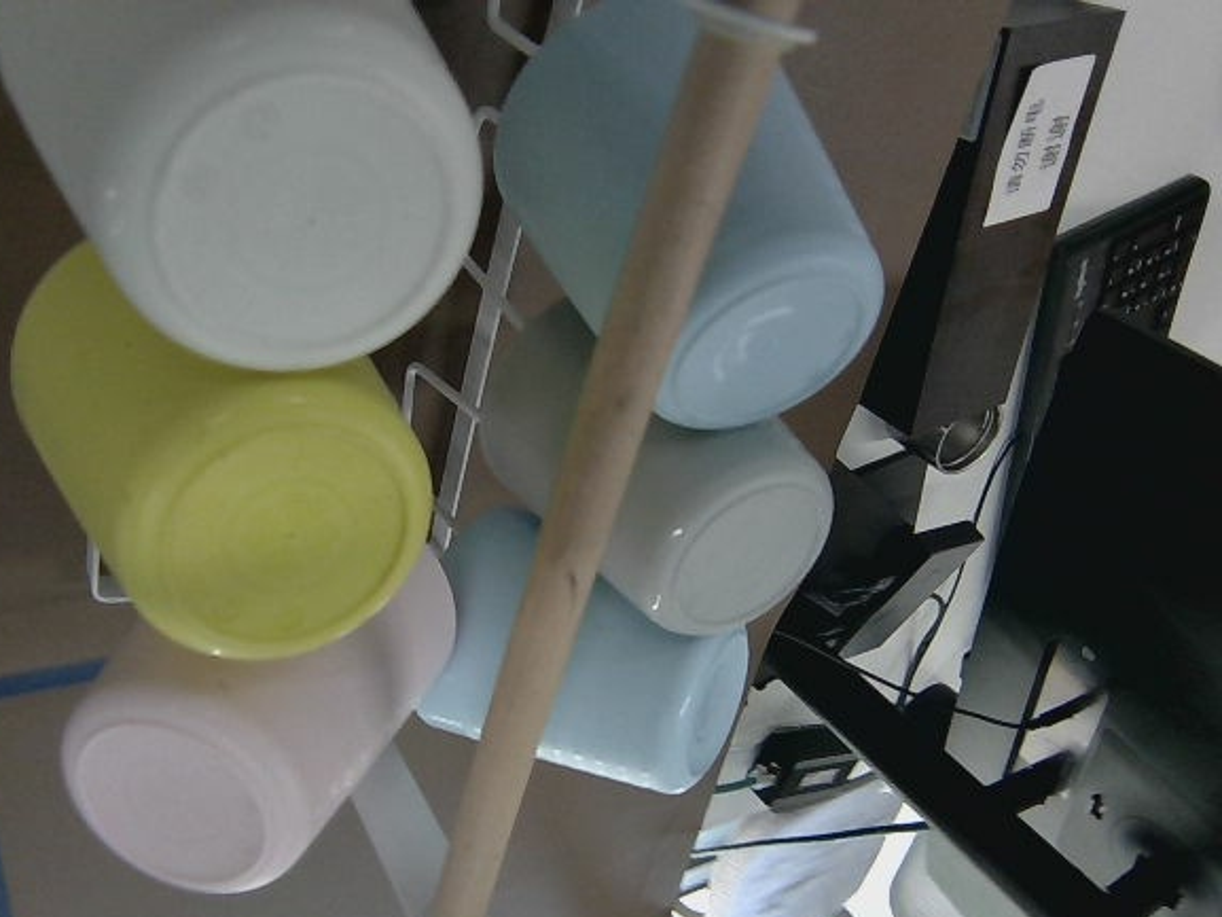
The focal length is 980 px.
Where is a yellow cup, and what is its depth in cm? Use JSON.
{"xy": [255, 502], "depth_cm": 16.6}
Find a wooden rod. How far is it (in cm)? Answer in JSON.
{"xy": [725, 85], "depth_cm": 14.8}
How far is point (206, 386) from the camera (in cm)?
16.2
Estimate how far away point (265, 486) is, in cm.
16.5
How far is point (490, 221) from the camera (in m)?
0.34
